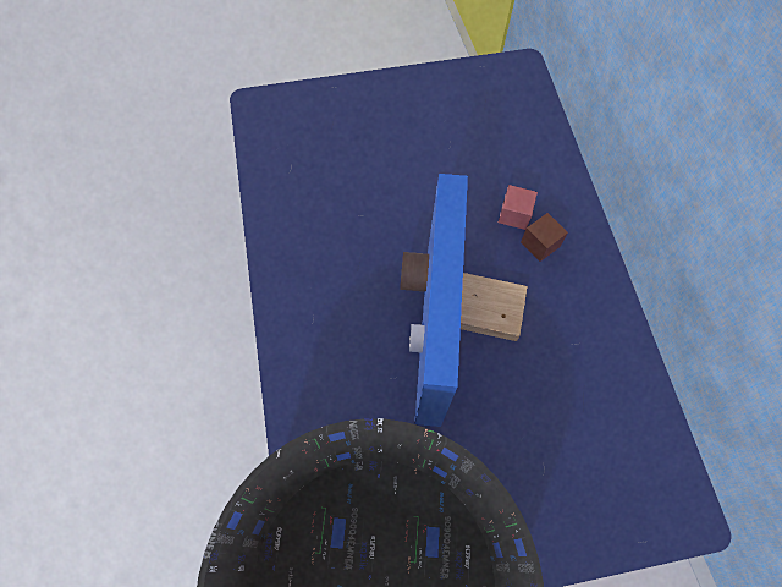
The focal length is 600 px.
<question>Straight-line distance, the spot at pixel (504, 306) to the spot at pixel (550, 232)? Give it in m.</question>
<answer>0.10 metres.</answer>
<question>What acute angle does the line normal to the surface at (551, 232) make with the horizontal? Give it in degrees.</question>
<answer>90 deg.</answer>
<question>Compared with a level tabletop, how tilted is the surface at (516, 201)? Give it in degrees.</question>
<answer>0 deg.</answer>
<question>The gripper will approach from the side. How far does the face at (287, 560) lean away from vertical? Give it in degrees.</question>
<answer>90 deg.</answer>
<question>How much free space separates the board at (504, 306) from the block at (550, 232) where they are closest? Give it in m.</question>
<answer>0.04 metres.</answer>
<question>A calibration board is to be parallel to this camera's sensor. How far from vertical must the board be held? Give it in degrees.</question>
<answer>66 deg.</answer>
